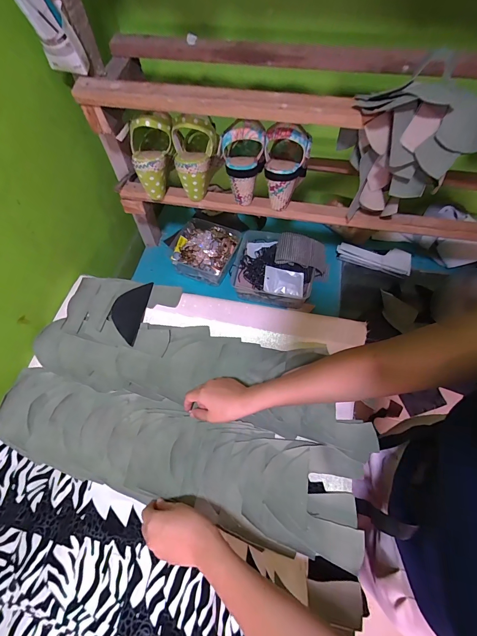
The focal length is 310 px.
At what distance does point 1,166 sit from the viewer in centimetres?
48.0

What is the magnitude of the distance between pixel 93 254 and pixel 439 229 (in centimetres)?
74.5

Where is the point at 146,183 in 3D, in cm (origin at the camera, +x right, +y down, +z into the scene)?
(-17.7, -26.0, 60.2)

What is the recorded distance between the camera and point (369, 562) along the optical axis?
1.867 feet

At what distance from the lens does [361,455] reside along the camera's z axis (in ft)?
1.684

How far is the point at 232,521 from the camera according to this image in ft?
1.524

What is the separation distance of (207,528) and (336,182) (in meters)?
0.906

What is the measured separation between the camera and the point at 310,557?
0.441 m

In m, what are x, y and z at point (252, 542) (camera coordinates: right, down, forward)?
(0.020, 0.325, 0.451)

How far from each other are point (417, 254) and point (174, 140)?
2.322 feet

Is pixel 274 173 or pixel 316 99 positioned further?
pixel 274 173

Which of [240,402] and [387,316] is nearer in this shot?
[240,402]

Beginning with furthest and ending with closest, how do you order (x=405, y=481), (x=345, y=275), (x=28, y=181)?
(x=345, y=275), (x=28, y=181), (x=405, y=481)

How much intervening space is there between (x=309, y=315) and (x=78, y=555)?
0.541 metres

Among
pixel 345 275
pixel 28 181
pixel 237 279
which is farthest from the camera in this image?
pixel 345 275

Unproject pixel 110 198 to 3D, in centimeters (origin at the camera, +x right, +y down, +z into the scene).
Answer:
(-32.0, -29.9, 78.0)

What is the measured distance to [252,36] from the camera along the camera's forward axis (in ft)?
2.218

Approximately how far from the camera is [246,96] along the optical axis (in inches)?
18.47

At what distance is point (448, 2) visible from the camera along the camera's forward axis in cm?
59.5

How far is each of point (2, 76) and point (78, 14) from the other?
0.161m

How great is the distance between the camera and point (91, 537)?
1.496 feet

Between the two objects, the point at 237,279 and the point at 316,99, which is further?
the point at 237,279

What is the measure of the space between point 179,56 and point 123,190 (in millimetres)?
263
